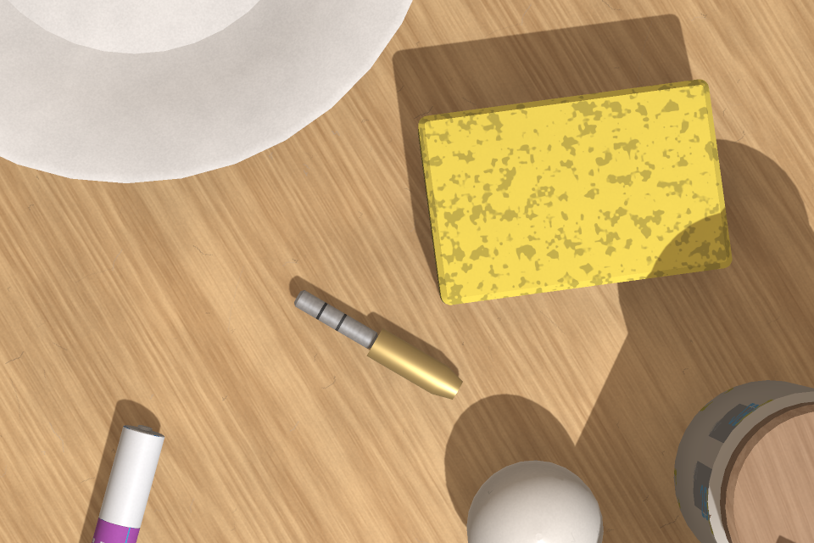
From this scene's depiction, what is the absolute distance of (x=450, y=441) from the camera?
0.721 metres

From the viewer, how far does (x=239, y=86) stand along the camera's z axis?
70.9cm

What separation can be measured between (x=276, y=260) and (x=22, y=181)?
0.295 ft

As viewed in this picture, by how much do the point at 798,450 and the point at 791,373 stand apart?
0.362 ft

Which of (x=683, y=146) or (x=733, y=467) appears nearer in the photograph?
(x=733, y=467)

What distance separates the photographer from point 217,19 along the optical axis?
0.718 meters

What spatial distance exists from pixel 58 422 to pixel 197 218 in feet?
0.273

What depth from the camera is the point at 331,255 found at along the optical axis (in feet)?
2.367

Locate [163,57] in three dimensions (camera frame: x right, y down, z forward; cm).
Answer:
(-8.2, -7.2, 71.7)

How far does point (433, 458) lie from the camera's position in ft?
2.365

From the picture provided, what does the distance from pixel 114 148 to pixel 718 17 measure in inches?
8.16

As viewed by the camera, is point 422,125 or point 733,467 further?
point 422,125

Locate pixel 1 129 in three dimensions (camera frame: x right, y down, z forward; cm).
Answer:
(-13.3, -4.7, 70.0)

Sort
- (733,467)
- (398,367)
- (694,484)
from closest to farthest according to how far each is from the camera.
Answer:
(733,467) < (694,484) < (398,367)

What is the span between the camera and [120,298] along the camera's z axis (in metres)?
0.721

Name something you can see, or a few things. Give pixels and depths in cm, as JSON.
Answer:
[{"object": "battery", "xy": [129, 485], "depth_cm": 70.7}]

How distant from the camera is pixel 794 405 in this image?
0.626m

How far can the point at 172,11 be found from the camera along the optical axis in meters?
0.718
